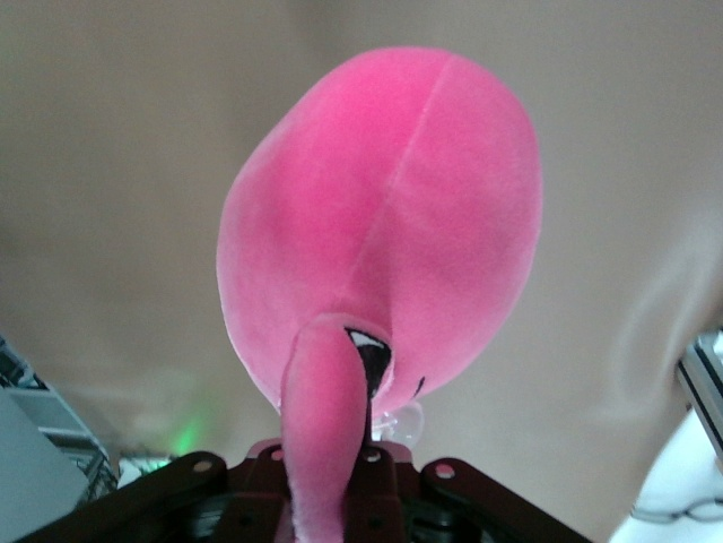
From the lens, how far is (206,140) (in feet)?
1.60

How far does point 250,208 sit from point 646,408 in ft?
2.33

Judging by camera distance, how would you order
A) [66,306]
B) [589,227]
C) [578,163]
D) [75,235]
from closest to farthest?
[578,163] → [589,227] → [75,235] → [66,306]

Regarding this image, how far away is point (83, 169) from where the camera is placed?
541 millimetres

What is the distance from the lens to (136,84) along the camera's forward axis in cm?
45.9

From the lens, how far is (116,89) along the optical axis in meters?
0.47

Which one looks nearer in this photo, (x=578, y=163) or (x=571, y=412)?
(x=578, y=163)

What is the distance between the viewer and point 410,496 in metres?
0.11

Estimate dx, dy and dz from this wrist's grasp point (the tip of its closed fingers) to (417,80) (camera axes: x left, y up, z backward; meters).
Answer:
(-0.031, 0.140, -0.009)

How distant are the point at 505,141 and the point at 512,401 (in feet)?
1.99

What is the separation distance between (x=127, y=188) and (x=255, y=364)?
49.4 centimetres

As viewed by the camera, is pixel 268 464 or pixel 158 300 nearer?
pixel 268 464

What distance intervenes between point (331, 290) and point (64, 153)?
54.9cm

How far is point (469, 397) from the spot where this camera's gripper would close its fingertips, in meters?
0.58

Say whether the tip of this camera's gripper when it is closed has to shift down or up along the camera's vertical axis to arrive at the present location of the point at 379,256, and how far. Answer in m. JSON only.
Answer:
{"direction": "up", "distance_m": 0.069}

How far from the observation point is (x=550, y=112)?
408 millimetres

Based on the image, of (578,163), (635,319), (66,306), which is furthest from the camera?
(66,306)

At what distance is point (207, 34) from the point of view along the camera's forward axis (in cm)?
41.5

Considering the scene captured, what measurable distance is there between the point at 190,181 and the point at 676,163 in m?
0.52

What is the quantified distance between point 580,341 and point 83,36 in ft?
2.21

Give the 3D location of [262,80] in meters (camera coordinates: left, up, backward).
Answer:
(0.102, 0.195, -0.435)

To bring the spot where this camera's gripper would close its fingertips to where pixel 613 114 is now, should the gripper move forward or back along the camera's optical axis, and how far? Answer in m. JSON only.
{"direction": "forward", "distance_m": 0.235}

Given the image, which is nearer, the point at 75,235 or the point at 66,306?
the point at 75,235

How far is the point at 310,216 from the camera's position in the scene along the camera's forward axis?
0.15m

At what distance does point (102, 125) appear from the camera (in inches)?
19.56

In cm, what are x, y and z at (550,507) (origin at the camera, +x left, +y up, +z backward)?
(-38.4, -47.6, -89.5)

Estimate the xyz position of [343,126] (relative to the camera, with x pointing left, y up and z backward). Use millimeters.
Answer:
(8, 54, -159)
